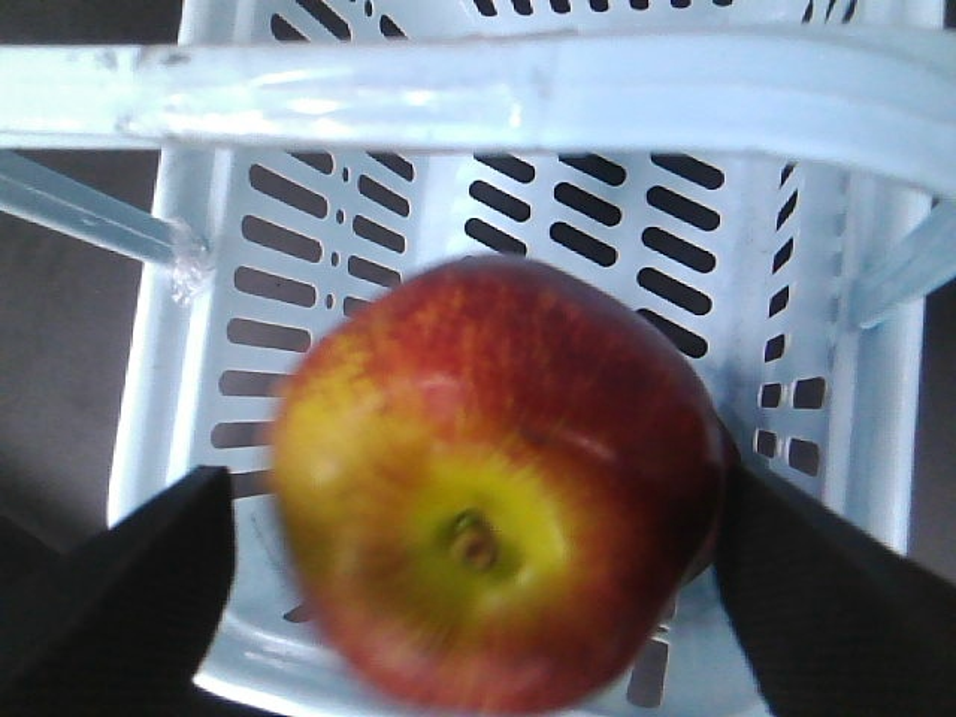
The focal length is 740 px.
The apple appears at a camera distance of 10.9 cm.
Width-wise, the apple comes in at 6.7 cm.
